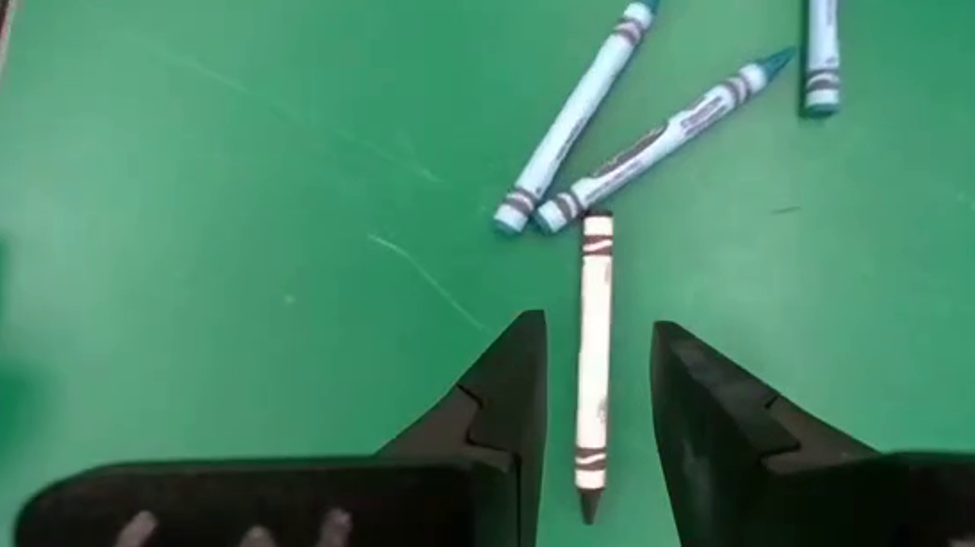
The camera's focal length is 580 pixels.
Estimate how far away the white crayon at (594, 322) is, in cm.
16.6
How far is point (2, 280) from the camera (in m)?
0.181
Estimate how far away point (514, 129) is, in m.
0.179
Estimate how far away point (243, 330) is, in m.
0.177
